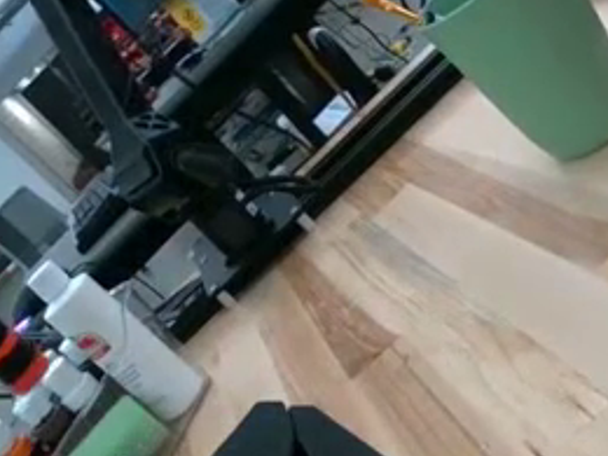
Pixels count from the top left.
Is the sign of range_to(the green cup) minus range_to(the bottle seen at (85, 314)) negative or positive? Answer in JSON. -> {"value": "negative"}
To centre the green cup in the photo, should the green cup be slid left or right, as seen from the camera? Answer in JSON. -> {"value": "left"}
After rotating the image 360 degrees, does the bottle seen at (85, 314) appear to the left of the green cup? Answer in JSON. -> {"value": "yes"}
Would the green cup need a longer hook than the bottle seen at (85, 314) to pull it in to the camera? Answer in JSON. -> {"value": "no"}
